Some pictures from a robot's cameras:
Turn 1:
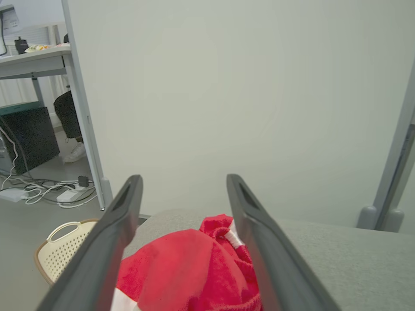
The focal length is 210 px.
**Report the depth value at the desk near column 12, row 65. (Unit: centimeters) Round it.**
Roughly 89 centimeters.

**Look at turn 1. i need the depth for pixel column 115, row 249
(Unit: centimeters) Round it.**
I'd say 7 centimeters.

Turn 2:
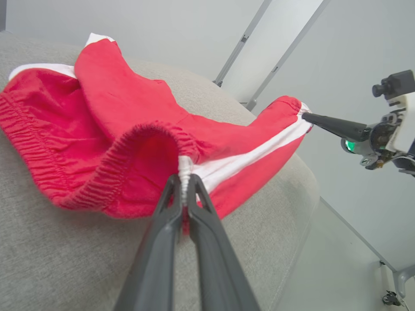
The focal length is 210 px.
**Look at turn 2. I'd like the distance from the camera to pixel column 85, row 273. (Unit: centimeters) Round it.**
Pixel column 85, row 273 sits about 13 centimeters away.

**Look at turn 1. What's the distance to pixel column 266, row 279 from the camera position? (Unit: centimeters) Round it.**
Maybe 6 centimeters.

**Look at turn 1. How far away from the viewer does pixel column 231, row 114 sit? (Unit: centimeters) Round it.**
Depth: 69 centimeters.

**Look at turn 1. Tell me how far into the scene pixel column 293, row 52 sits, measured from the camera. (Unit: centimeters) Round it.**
60 centimeters.

